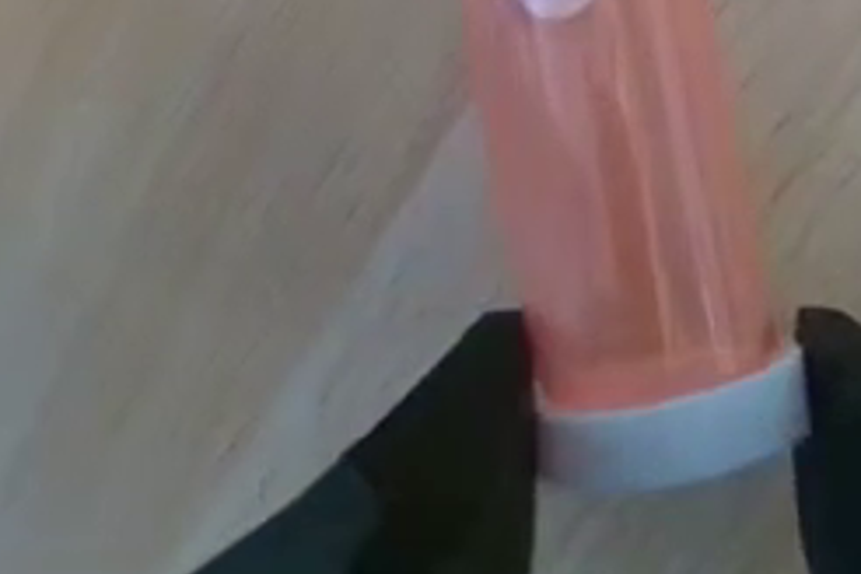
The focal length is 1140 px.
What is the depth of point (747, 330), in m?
0.101
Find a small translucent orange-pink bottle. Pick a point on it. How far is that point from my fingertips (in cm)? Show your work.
Where the fingertips would meet: at (652, 358), depth: about 10.9 cm
Small translucent orange-pink bottle: at (666, 358), depth: about 9.9 cm
Ahead = object depth - fingertip depth = 9.9 - 10.9 = -1.0 cm
Right of the fingertips: about 0.0 cm
Down from the fingertips: about -0.2 cm
Straight-line distance = sqrt(ahead^2 + right^2 + down^2) = sqrt((-1.0)^2 + 0.0^2 + (-0.2)^2) = 1.0 cm
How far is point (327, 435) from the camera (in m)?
0.122
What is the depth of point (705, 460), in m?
0.092
